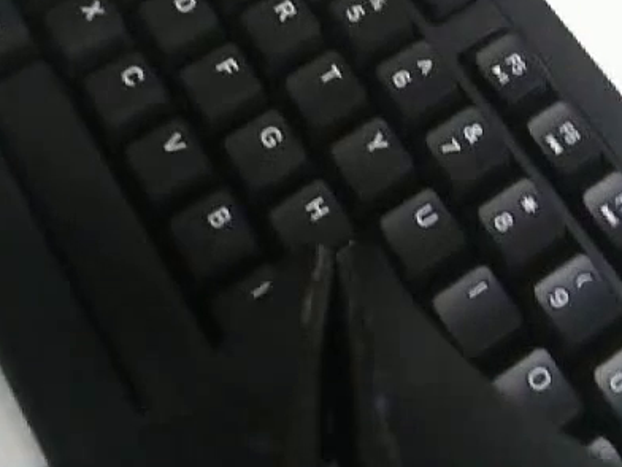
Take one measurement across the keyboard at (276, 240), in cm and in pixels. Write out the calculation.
Real size: about 14.3 cm
Edge pixels: (37, 433), (554, 18)
Size in pixels = sqrt((554 - 37)^2 + (433 - 18)^2) = 663 px
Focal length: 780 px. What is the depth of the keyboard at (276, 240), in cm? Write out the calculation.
Distance from the camera = focal length * real size / size in pixels = 780 * 14.3 / 663 = 16.8 cm
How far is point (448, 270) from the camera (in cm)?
16.3
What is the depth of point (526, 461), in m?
0.06
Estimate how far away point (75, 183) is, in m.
0.17
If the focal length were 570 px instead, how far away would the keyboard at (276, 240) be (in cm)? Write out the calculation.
Distance from the camera = focal length * real size / size in pixels = 570 * 14.3 / 663 = 12.3 cm
